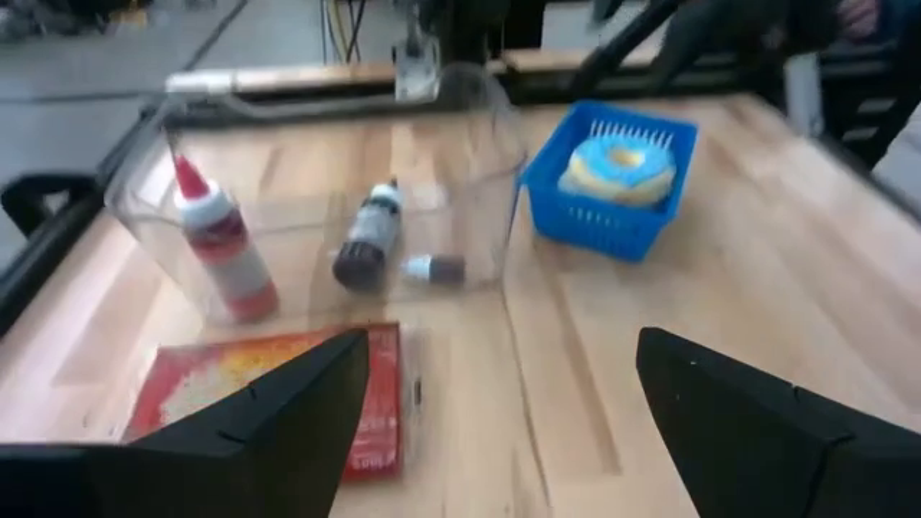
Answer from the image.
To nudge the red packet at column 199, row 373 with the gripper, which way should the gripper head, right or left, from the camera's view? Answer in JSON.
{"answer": "left"}
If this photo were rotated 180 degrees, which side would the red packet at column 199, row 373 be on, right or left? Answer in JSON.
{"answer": "right"}
